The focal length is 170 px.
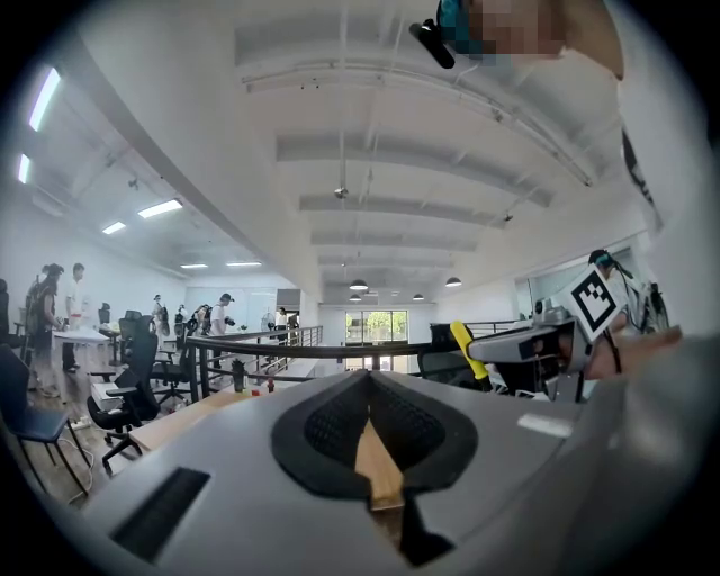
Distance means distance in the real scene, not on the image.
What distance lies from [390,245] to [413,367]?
18.695 feet

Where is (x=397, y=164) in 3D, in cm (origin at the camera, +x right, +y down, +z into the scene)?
(56.6, -191.5, 231.0)

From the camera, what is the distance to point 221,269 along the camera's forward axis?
16.050 feet

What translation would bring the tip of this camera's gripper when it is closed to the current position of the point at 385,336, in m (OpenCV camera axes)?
(0.973, 2.055, 6.743)

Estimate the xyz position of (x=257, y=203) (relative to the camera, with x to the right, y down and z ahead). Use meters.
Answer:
(-1.382, -1.103, 1.908)

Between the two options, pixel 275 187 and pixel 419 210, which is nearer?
pixel 275 187

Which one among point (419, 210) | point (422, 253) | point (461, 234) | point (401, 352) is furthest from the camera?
point (422, 253)

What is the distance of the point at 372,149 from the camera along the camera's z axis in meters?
2.22

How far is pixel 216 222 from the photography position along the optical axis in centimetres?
140.5

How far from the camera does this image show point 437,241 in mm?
5077

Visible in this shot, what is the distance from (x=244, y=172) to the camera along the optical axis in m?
1.51

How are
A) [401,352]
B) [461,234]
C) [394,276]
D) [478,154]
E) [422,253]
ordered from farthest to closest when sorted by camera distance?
[394,276]
[422,253]
[461,234]
[478,154]
[401,352]

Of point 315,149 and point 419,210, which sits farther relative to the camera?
point 419,210

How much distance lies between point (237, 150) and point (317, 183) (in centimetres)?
189.1

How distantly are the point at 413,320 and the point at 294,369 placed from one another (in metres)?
5.11

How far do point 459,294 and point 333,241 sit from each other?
512.7cm

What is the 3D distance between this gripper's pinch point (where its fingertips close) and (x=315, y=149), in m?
3.01

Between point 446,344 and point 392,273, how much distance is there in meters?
6.09

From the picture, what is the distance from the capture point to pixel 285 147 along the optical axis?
6.774 ft

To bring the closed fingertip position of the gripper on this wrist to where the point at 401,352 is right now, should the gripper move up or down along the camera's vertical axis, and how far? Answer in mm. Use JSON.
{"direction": "down", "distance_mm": 447}

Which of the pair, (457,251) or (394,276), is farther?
(394,276)

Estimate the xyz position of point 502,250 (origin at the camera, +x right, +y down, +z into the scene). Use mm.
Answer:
(4170, -1071, 4143)

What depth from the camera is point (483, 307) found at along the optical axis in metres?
4.99

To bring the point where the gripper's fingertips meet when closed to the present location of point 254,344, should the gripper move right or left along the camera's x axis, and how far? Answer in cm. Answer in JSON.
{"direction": "left", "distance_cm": 81.7}

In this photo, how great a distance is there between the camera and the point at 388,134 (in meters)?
1.96

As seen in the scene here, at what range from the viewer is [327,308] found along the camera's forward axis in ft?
23.42

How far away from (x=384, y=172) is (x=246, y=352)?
3331mm
